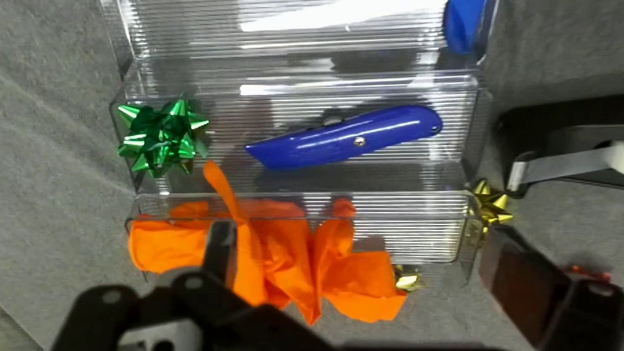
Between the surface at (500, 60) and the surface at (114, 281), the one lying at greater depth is the surface at (114, 281).
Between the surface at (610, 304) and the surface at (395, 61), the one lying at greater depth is the surface at (395, 61).
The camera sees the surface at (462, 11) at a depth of 317 mm.
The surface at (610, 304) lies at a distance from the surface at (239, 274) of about 221 mm.
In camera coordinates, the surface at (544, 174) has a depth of 335 mm.
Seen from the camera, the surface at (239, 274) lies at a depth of 298 mm.
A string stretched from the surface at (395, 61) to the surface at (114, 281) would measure 397 mm.
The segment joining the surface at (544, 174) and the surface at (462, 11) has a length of 126 mm.
